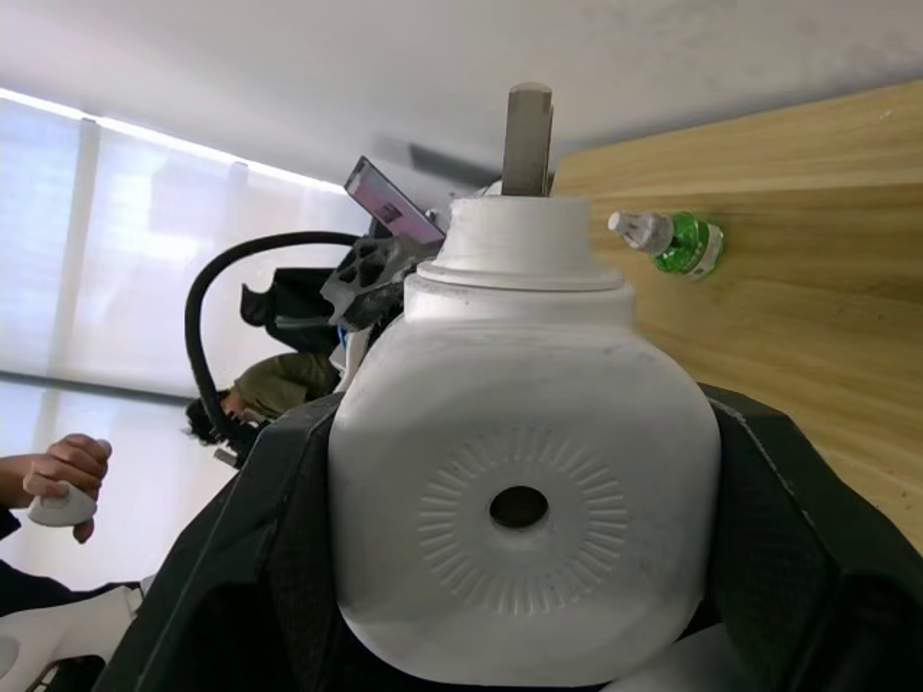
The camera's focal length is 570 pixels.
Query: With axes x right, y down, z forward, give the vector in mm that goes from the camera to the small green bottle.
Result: (154, -68, 392)
